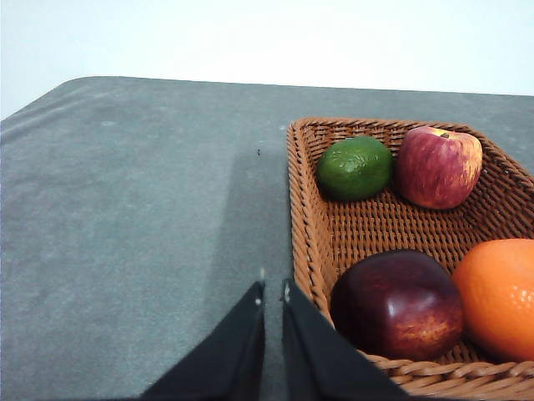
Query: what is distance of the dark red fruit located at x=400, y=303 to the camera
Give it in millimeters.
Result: 188
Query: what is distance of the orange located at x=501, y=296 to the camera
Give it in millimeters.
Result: 201
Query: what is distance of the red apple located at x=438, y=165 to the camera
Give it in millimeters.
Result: 319
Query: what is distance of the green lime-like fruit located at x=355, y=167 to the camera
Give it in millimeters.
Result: 330
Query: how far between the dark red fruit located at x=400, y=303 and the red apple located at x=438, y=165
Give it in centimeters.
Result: 17.0
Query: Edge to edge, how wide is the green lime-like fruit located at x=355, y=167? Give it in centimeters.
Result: 7.2
